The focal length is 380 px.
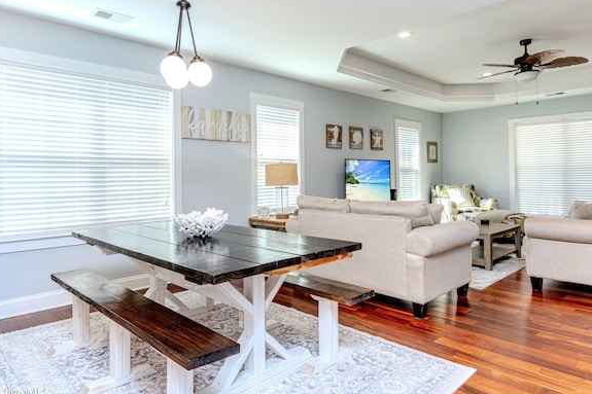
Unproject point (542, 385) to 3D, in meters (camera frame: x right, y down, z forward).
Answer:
(1.24, 0.95, 1.96)

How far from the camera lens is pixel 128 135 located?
3.65m

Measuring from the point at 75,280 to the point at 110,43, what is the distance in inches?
87.8

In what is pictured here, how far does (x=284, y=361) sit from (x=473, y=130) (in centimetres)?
704

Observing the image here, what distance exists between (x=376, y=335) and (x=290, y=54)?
9.73ft

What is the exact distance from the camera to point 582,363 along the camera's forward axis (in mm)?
2194

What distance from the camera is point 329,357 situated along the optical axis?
2.24 metres

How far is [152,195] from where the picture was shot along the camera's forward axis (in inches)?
151

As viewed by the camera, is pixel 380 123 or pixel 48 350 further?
pixel 380 123

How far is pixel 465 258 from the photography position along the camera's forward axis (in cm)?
328

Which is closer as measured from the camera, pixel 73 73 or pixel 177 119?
pixel 73 73

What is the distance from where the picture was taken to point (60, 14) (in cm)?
302

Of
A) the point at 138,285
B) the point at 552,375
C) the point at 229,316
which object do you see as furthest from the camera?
the point at 138,285

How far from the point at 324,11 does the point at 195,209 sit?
2.34m

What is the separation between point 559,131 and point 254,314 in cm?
703

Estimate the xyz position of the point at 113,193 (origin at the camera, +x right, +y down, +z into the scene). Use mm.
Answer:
(-1720, -29, 3570)

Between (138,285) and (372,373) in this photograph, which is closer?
(372,373)

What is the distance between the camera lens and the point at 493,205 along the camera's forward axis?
705 centimetres

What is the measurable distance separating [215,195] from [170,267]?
8.76ft

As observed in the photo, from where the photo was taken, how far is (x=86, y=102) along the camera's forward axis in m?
3.38

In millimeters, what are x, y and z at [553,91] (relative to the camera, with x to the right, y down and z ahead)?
(4135, -1706, 6237)

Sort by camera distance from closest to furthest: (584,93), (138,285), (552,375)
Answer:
(552,375), (138,285), (584,93)

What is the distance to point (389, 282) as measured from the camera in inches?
117
